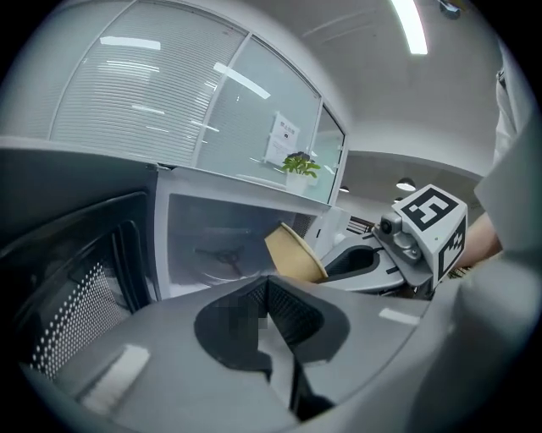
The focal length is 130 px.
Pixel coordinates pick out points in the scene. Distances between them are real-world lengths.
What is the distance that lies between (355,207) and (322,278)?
4321 millimetres

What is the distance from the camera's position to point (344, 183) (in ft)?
10.920

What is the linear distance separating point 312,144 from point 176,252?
161.8 cm

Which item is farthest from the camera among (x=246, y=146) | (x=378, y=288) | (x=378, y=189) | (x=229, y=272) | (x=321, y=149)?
(x=378, y=189)

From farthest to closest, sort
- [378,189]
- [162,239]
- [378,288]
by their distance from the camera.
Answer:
[378,189] → [162,239] → [378,288]

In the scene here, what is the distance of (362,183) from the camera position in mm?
2984

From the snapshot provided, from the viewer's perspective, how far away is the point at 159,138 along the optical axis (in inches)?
21.64

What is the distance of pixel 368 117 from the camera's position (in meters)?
1.705

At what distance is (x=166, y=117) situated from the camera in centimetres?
52.8

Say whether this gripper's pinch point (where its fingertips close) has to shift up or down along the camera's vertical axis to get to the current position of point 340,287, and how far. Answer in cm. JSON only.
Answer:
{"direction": "down", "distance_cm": 2.3}

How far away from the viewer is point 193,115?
2.039ft

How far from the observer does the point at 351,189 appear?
3.289 meters

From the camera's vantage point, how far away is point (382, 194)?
2.762 meters

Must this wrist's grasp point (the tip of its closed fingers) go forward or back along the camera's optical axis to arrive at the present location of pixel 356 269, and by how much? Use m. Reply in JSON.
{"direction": "forward", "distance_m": 0.036}

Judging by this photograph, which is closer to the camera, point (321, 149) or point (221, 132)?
point (221, 132)

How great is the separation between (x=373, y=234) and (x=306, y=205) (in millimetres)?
128

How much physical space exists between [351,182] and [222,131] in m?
3.600

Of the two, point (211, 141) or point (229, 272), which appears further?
point (211, 141)

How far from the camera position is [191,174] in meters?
0.126

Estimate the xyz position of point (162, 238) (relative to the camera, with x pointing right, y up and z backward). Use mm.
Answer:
(-128, -29, -126)

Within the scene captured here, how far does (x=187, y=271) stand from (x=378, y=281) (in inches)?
12.40

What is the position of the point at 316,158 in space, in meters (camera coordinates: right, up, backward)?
(0.638, 0.761, -1.591)

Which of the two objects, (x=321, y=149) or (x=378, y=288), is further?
(x=321, y=149)

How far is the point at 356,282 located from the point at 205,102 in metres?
1.096

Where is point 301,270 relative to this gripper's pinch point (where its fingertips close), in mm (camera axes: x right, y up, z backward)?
(28, -10, -26)

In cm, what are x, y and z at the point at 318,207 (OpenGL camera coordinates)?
(11.0, 1.6, -27.3)

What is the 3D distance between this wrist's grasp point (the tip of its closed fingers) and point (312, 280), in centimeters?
5.5
